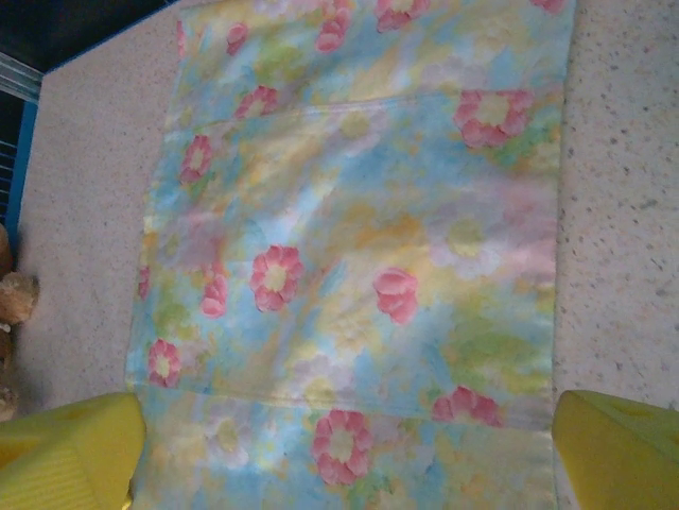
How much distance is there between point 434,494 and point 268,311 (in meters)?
0.17

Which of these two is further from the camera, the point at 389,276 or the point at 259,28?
the point at 259,28

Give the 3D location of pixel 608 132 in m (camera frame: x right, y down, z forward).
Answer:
(0.143, -0.068, 0.219)

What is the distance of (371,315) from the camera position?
0.896 feet

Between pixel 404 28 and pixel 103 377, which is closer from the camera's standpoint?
pixel 404 28

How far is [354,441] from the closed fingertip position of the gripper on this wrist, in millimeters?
190

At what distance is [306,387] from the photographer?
29.0 centimetres

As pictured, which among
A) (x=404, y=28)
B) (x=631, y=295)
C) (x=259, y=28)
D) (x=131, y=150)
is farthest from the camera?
(x=131, y=150)

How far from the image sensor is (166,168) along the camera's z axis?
41.3 centimetres

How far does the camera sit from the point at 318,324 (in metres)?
0.29

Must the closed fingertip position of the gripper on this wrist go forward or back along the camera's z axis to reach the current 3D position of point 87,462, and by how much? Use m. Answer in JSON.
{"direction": "back", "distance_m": 0.017}

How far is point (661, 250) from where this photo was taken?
0.20 m

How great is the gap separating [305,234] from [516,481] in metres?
0.20

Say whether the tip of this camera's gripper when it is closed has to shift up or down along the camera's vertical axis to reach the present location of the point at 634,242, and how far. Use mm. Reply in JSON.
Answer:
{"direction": "up", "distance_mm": 43}

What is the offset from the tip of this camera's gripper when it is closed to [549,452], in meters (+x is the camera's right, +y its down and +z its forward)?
(0.105, 0.064, 0.117)

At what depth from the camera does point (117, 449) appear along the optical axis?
0.279 ft

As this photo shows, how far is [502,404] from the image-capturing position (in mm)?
224

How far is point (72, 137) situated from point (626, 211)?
602 millimetres

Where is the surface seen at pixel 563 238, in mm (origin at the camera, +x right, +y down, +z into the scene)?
(120, -11, 222)

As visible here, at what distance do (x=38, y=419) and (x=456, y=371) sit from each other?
0.678 ft

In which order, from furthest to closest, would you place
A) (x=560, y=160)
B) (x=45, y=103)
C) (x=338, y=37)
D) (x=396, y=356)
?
1. (x=45, y=103)
2. (x=338, y=37)
3. (x=396, y=356)
4. (x=560, y=160)

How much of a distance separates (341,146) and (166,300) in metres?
0.21

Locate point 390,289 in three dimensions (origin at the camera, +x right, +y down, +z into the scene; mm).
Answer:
(32, 19, 269)

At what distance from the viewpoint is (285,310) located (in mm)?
309

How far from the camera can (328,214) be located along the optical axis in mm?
304

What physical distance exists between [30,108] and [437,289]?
28.23 inches

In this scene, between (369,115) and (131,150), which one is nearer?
(369,115)
